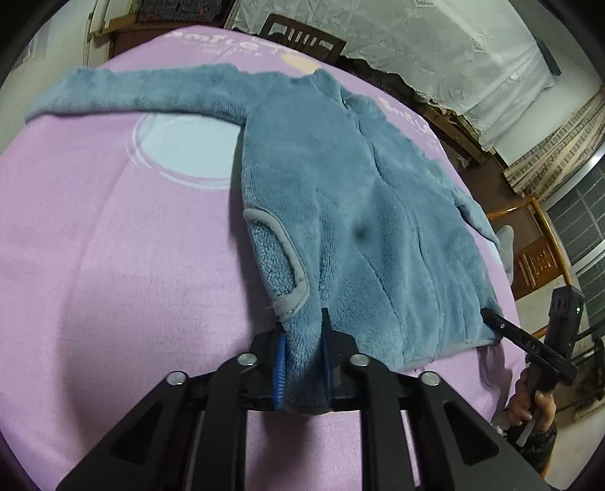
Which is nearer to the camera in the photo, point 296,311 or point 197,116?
point 296,311

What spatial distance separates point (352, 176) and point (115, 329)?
21.7 cm

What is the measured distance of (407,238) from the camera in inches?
7.12

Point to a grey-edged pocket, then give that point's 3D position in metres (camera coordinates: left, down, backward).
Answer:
(287, 264), at (0.008, 0.004, -0.120)

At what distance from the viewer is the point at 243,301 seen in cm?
12.4

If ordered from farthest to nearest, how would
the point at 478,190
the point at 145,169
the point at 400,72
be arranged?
the point at 478,190 → the point at 400,72 → the point at 145,169

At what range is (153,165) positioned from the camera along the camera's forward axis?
0.13 meters

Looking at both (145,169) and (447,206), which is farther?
(447,206)

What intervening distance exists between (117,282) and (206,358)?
0.06 meters

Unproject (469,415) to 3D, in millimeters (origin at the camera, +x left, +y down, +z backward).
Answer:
(-49, 47, -44)

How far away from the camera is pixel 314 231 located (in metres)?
0.15

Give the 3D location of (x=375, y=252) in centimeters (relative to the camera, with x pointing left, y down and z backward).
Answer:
(-5.4, -0.3, -16.9)

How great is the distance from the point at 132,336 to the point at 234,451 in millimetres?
82

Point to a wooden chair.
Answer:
(536,256)

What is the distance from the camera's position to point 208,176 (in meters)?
0.15

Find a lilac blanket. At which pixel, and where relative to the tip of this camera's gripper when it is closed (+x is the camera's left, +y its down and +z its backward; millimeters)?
[113,245], offset (107, -41, 31)

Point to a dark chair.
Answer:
[302, 38]

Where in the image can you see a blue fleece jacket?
(359, 189)

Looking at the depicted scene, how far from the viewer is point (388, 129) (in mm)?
345

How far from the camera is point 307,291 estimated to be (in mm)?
117

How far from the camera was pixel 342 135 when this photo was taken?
0.804 feet

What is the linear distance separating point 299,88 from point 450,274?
1.024ft
